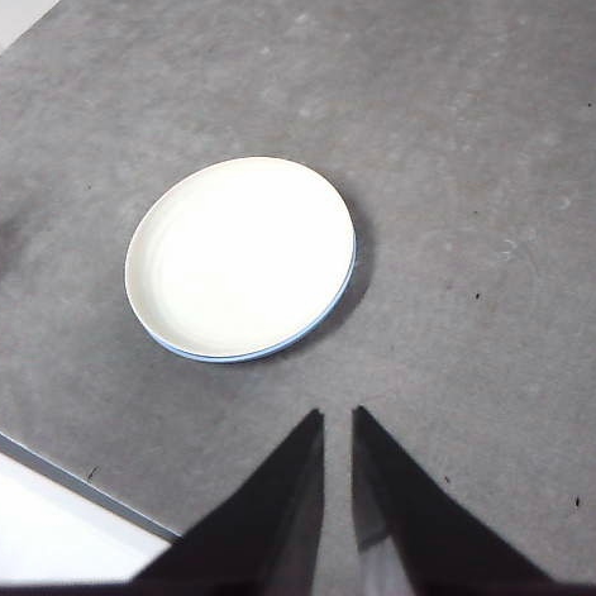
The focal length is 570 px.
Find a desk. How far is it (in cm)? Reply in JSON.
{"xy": [528, 180], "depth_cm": 51.1}
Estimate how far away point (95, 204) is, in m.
0.605
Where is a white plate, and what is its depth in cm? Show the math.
Location: (239, 254)
Opposite edges: (138, 318), (344, 200)
Span in the image = √((344 − 138)² + (318 − 200)²) = 237 px
Physical span ≈ 19.9 cm
Distance = focal length × physical span ÷ span in the image = 570 × 19.9 ÷ 237 = 47.9 cm
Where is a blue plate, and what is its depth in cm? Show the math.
Location: (298, 333)
Opposite edges: (145, 330), (335, 188)
Span in the image = √((335 − 145)² + (330 − 188)²) = 237 px
Physical span ≈ 20.0 cm
Distance = focal length × physical span ÷ span in the image = 570 × 20.0 ÷ 237 = 48.1 cm
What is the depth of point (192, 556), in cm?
7.1
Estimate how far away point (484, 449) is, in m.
0.391
